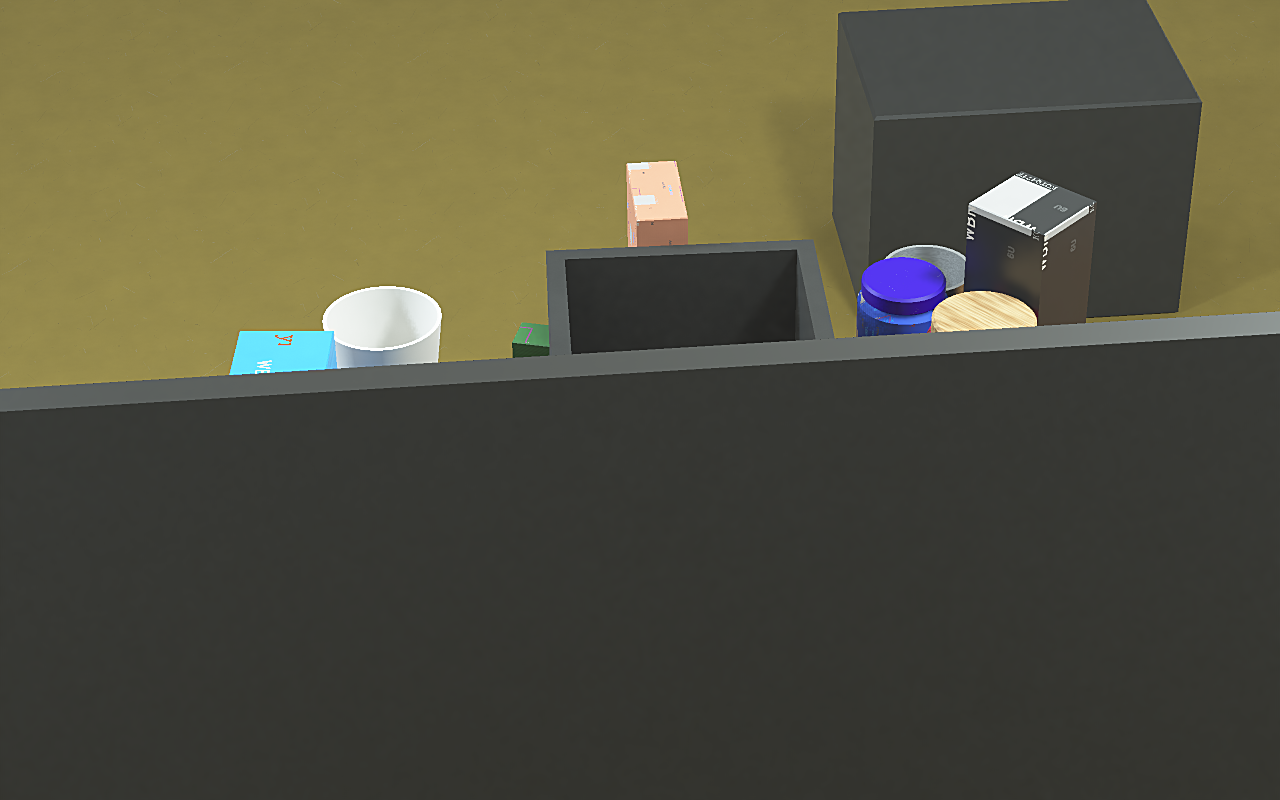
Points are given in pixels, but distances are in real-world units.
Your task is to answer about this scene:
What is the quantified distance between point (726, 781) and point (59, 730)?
36.0 cm

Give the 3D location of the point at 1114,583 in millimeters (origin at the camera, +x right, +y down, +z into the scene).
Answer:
(251, 97, 1459)

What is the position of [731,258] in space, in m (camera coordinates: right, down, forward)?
(0.068, -0.105, 2.050)

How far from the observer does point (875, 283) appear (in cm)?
209.4

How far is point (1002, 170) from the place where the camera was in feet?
11.756

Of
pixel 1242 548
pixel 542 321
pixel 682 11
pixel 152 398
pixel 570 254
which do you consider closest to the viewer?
pixel 152 398

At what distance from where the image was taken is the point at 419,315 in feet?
6.955

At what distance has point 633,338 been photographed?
2.085m

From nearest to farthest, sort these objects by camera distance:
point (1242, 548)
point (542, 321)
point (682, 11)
point (1242, 548) < point (542, 321) < point (682, 11)

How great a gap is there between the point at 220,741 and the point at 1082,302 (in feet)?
2.898

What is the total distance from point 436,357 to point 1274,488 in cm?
82.3

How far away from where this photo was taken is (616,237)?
3.922m

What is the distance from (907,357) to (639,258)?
2.289 ft

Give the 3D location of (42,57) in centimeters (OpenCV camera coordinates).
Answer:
(-95.4, -54.7, 440.5)

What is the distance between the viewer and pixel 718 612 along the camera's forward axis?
1.446m

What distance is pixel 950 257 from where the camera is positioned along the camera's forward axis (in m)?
2.198

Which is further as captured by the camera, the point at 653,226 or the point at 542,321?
the point at 542,321

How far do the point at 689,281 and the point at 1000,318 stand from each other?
23.2 cm

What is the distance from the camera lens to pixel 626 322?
2.076 metres

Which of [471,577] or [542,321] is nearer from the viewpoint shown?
[471,577]

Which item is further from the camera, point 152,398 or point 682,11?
point 682,11

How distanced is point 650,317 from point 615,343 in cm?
3.5

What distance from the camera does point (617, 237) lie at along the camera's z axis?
392.1 centimetres
